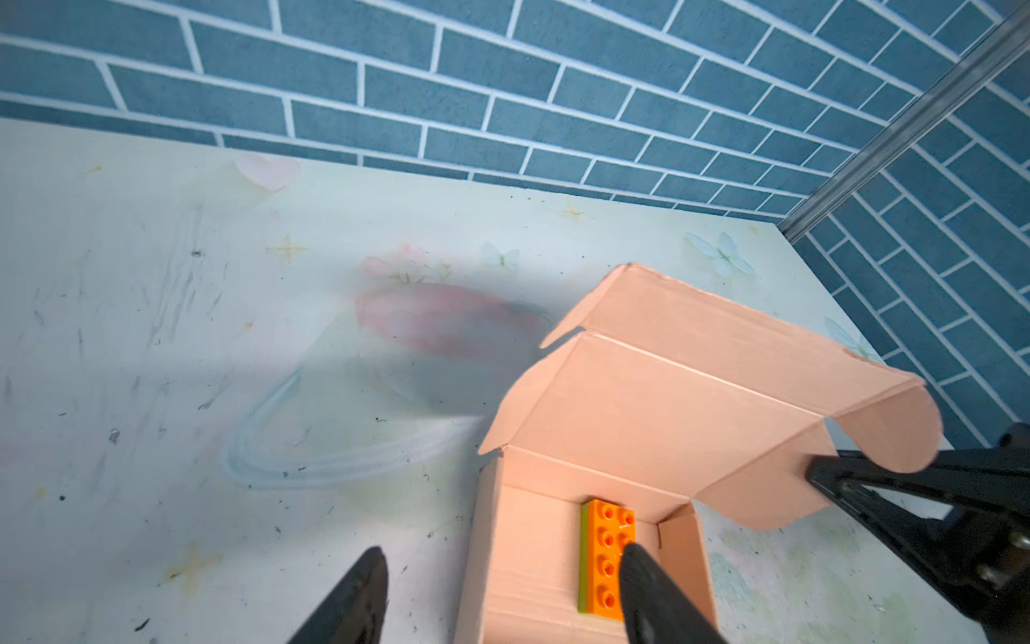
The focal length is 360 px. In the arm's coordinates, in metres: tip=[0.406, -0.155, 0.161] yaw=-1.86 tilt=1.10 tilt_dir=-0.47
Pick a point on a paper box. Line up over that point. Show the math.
Paper box: at (677, 403)
Going straight down, the gripper lands at: (411, 596)
Error right in the image ≈ 0.112 m
Error up in the image ≈ 0.074 m
Image right, in the arm's axes = (cos(yaw), sin(yaw)) = (cos(-1.86), sin(-1.86)) = (-0.285, -0.958)
Image up, in the arm's axes = (-sin(yaw), cos(yaw)) = (0.958, -0.285)
Move = error right × image right + error up × image up = 0.112 × (-0.285, -0.958) + 0.074 × (0.958, -0.285) = (0.039, -0.128) m
Goal = tip + move = (0.406, -0.155) + (0.039, -0.128) = (0.445, -0.283) m
Distance to move = √(0.039² + (-0.128)²) = 0.134 m
Lined up before moving (within 0.02 m)? 0.134 ≥ 0.02, so no
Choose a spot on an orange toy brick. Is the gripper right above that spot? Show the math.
Orange toy brick: at (606, 521)
Going straight down, the gripper lands at: (411, 596)
Error right in the image ≈ 0.127 m
Error up in the image ≈ 0.040 m
Image right, in the arm's axes = (cos(yaw), sin(yaw)) = (cos(-1.86), sin(-1.86)) = (-0.285, -0.958)
Image up, in the arm's axes = (-sin(yaw), cos(yaw)) = (0.958, -0.285)
Move = error right × image right + error up × image up = 0.127 × (-0.285, -0.958) + 0.040 × (0.958, -0.285) = (0.002, -0.133) m
Goal = tip + move = (0.406, -0.155) + (0.002, -0.133) = (0.408, -0.288) m
Distance to move = √(0.002² + (-0.133)²) = 0.133 m
Lined up (within 0.02 m)? 0.133 ≥ 0.02, so no
